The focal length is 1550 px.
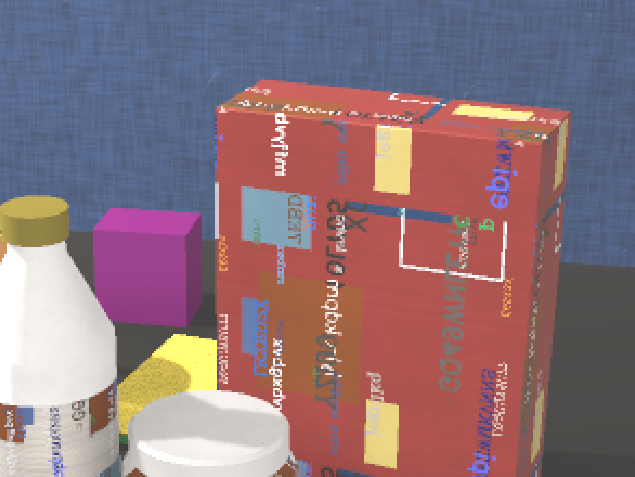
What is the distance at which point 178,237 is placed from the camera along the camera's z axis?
1017 millimetres

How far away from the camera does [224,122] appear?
773 mm

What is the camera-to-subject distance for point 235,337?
81.1 cm

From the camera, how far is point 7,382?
2.154 ft

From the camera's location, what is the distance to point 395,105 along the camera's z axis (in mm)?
778

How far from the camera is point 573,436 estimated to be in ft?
2.963

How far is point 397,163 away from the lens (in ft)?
2.448

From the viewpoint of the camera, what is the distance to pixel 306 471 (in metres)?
0.821

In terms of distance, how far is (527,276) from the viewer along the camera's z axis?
0.740 meters

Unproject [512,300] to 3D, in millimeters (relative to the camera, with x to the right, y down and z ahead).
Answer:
(92, 30, 747)
